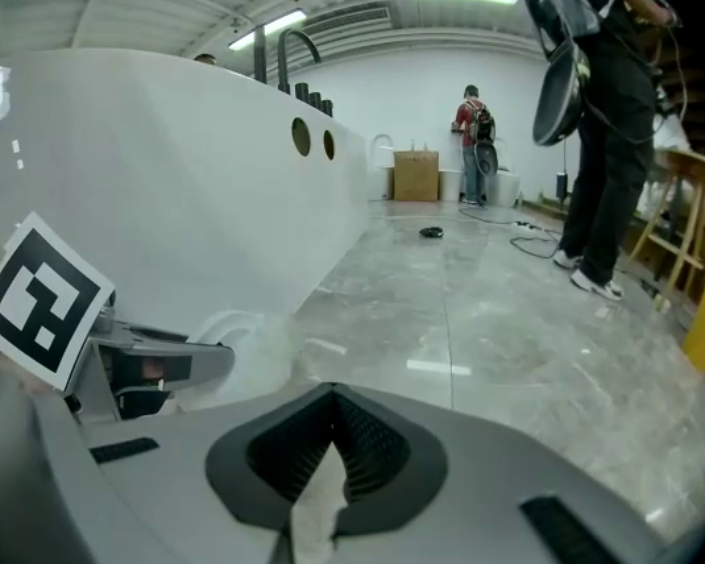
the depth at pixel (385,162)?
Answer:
2800 millimetres
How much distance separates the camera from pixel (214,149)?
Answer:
238 millimetres
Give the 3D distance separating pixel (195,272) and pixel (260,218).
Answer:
172 millimetres
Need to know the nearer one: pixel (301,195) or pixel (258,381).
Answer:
pixel (258,381)
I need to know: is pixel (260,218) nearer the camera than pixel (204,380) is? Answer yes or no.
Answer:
no
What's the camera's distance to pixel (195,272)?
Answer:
240 millimetres
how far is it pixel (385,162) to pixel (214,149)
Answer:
3107 millimetres
